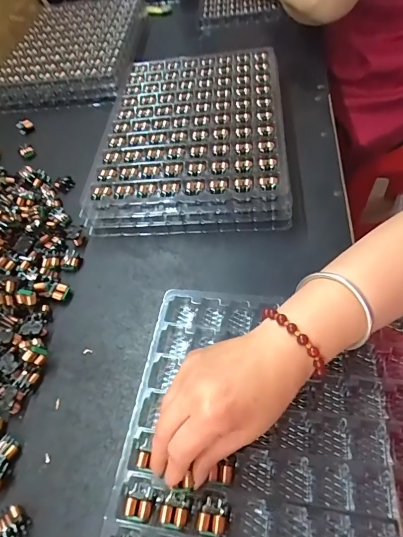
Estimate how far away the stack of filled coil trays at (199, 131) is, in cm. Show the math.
Endpoints: (80, 198), (291, 198)
Actual size ≈ 29.7 cm
Size in the image = 291 − 80 = 211 px
Focal length ≈ 380 px
Depth = focal length × actual size ÷ size in the image = 380 × 29.7 ÷ 211 = 53.5 cm
